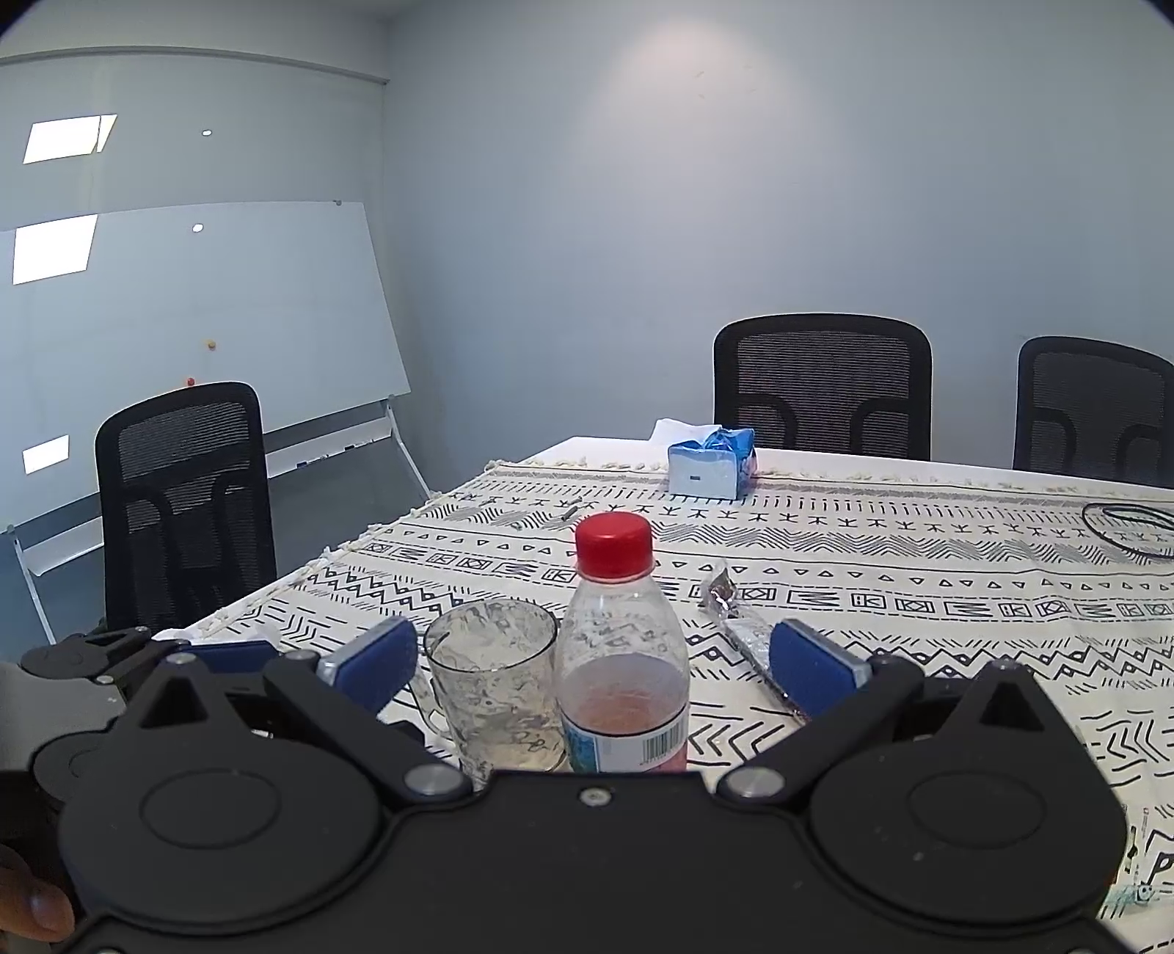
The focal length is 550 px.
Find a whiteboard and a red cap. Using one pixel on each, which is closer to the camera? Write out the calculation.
Whiteboard: pixel (279, 282), depth ≈ 164.3 cm
Red cap: pixel (613, 544), depth ≈ 21.2 cm
Comparison: 21.2 < 164.3
Closer: red cap
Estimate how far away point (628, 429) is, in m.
1.916
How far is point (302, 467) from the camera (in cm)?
178.1
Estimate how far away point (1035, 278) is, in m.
1.107
